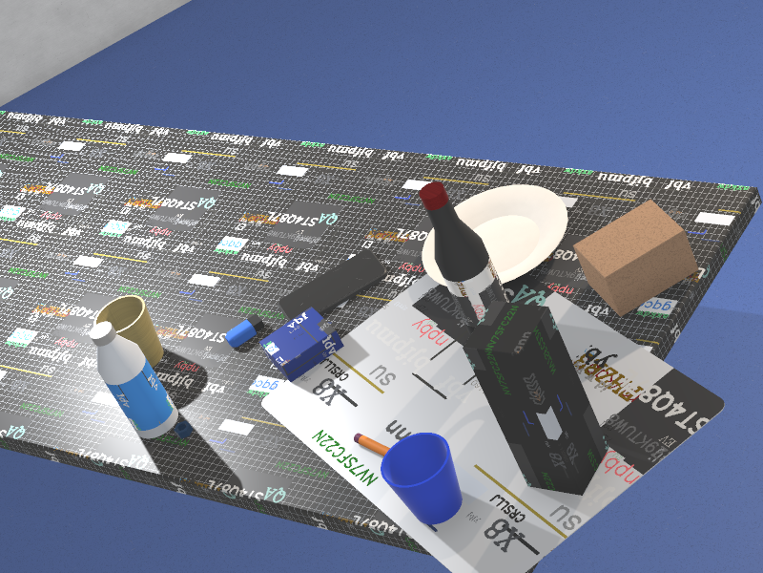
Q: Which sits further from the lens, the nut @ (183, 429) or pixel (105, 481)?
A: pixel (105, 481)
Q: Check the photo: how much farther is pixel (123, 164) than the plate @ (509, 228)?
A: approx. 0.47 metres
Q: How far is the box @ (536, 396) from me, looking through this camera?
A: approx. 2.13 metres
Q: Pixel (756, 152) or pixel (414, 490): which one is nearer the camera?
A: pixel (414, 490)
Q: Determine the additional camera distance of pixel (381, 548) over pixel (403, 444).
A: approx. 1.03 metres
